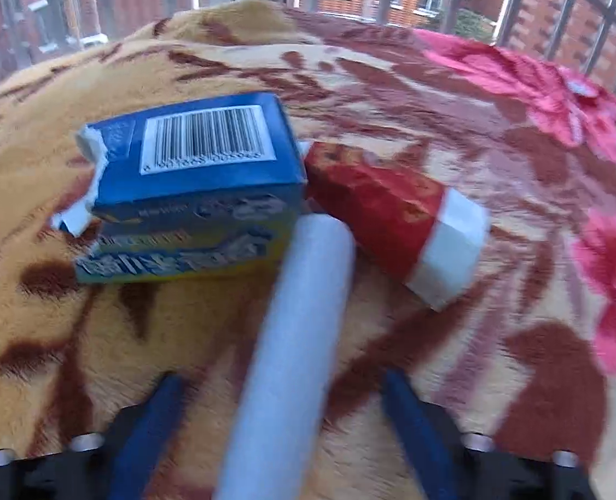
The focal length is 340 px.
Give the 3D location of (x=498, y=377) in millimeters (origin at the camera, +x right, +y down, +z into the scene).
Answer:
(83, 51, 120)

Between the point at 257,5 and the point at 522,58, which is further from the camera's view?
the point at 522,58

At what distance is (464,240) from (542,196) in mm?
151

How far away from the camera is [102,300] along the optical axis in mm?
114

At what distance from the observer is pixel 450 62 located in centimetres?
32.2

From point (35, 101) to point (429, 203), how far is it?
0.340 metres

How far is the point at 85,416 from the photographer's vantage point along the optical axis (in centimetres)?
8.8

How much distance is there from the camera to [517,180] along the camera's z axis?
8.08 inches

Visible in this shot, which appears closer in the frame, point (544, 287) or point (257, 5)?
point (544, 287)

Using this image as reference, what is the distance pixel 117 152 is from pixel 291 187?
54mm

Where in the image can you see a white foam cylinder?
(282, 401)

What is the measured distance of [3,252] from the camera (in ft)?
0.391

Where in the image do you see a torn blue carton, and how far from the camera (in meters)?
[195, 183], 0.085 meters

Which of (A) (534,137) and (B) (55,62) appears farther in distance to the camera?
(B) (55,62)

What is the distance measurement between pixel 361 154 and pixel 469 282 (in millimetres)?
77

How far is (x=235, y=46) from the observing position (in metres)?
0.278

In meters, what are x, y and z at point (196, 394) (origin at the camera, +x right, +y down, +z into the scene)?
(-0.038, 0.049, 0.102)

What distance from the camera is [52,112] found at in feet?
0.666

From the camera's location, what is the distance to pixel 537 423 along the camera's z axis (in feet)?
0.359

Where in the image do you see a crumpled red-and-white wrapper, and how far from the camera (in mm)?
(396,221), 116 mm
